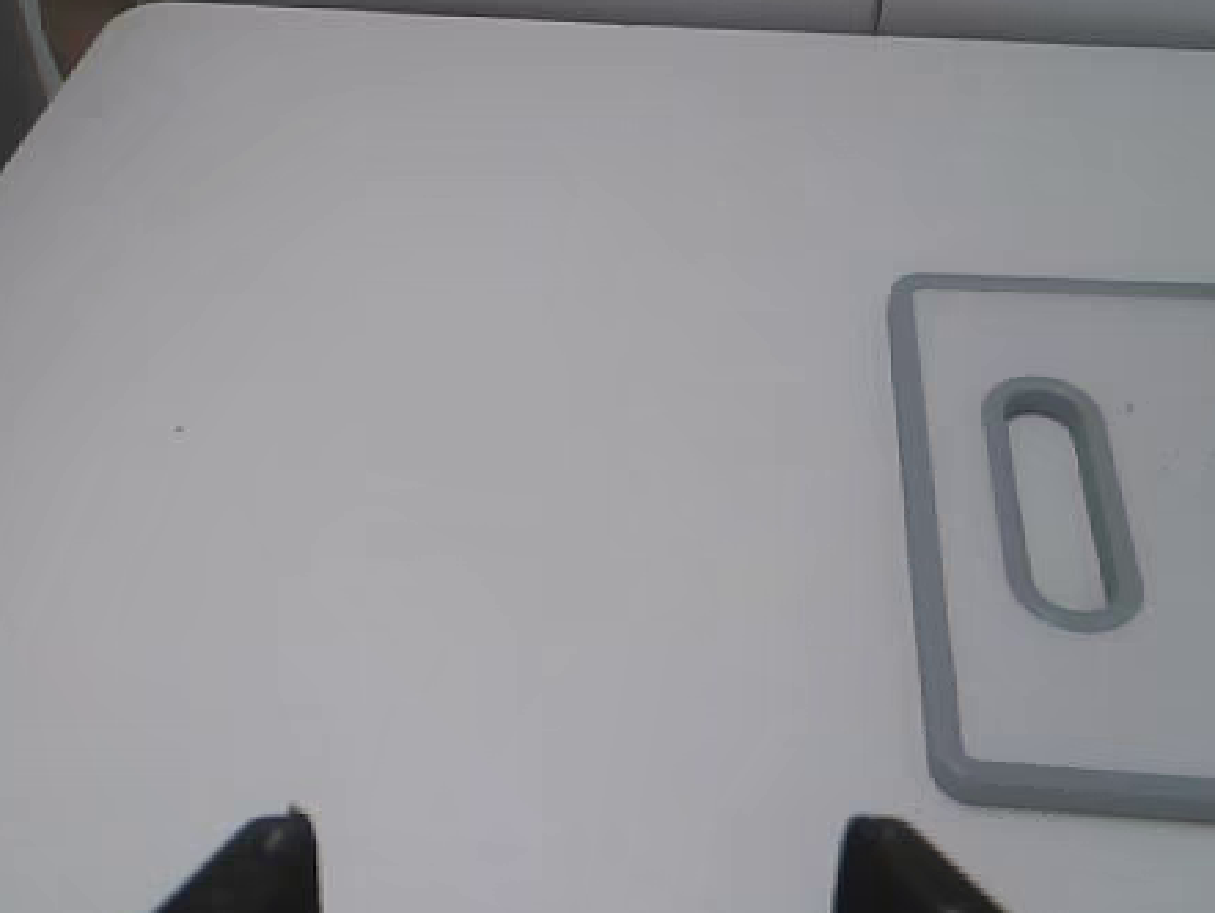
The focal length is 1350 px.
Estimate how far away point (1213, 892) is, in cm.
36.3
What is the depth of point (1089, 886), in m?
0.37
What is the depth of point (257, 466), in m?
0.48
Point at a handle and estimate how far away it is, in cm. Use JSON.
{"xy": [1051, 397], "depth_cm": 47.8}
